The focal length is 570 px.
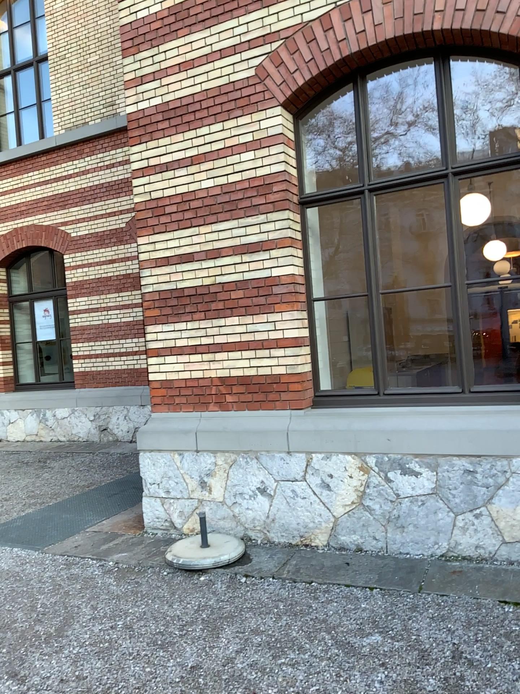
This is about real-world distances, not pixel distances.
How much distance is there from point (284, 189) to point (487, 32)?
66.9 inches

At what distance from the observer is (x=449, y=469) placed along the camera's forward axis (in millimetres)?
3893

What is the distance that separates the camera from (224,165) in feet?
15.2

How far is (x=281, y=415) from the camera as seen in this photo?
4473mm

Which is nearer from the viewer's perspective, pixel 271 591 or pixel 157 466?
pixel 271 591

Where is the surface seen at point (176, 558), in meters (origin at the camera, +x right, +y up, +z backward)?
(-0.59, -1.56, -4.09)

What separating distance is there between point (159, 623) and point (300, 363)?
6.90 feet

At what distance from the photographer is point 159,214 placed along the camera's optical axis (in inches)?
196

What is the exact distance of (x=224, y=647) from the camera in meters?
2.97

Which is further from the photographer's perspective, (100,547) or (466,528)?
(100,547)

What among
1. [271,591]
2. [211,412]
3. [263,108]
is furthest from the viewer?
[211,412]

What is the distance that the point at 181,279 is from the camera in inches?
192

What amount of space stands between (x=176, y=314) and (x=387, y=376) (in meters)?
1.84

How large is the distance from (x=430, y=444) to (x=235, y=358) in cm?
166

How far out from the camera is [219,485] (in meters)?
4.68

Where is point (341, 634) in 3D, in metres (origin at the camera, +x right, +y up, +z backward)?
(0.43, -1.54, -3.00)

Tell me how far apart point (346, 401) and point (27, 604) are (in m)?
2.57

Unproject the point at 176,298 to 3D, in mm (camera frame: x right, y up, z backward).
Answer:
(-711, 353, -4918)

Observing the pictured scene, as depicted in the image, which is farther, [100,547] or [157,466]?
[157,466]

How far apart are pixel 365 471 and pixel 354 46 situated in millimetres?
3071

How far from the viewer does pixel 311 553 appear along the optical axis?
13.5ft

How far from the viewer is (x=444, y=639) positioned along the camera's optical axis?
286 cm

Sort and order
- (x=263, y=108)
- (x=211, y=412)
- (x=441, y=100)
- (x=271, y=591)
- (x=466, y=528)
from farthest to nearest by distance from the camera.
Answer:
1. (x=211, y=412)
2. (x=263, y=108)
3. (x=441, y=100)
4. (x=466, y=528)
5. (x=271, y=591)
